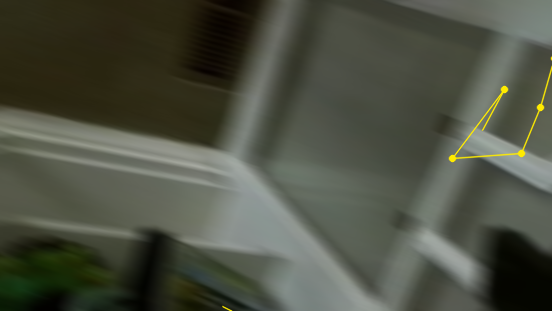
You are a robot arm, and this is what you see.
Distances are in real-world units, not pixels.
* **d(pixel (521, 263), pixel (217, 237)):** 123 cm
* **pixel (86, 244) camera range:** 90 cm
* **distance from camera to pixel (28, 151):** 111 cm
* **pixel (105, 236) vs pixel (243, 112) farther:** pixel (243, 112)
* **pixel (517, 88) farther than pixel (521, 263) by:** 55 cm
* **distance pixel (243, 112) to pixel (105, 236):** 54 cm
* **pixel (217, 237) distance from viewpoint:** 135 cm
